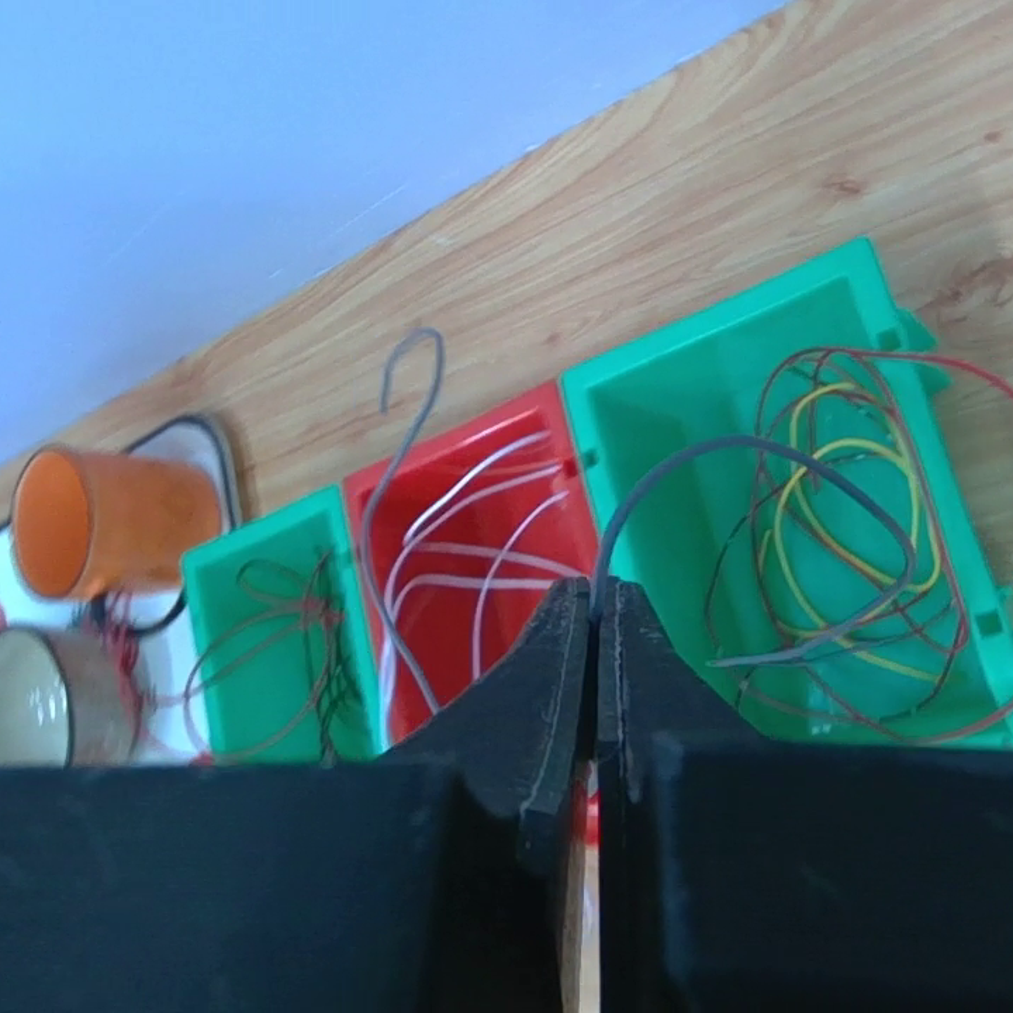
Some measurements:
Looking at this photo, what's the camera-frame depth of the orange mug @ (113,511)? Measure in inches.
19.6 in
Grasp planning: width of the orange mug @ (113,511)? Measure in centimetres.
7.5 cm
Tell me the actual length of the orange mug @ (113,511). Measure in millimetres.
117 mm
